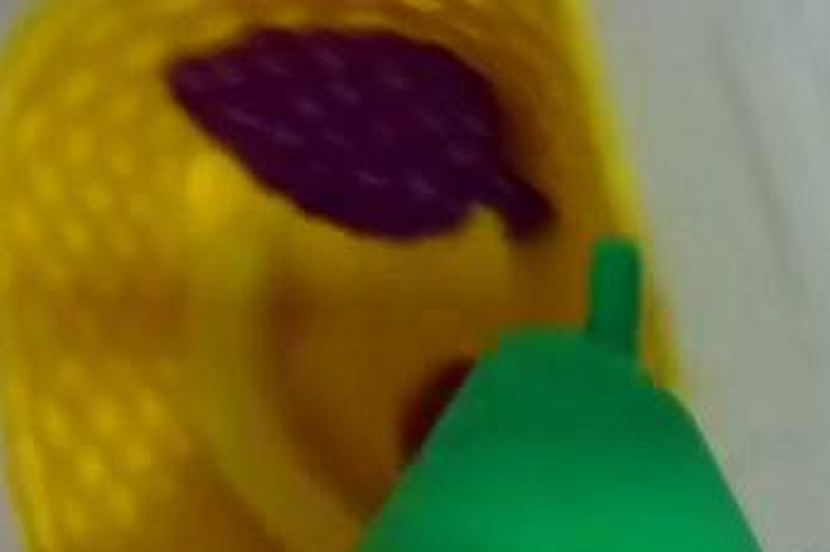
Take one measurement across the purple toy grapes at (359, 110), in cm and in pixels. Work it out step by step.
Physical size ≈ 7.0 cm
Edges: (359, 32), (359, 233)
Size in the image = 233 − 32 = 201 px
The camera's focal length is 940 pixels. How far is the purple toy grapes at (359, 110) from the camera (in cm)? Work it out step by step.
Depth = focal length × physical size / size in the image = 940 × 7.0 / 201 = 32.7 cm
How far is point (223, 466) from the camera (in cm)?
31.1
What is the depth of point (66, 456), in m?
0.255
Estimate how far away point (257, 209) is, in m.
0.344
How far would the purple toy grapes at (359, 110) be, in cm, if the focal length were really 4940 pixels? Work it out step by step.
Depth = focal length × physical size / size in the image = 4940 × 7.0 / 201 = 172.0 cm
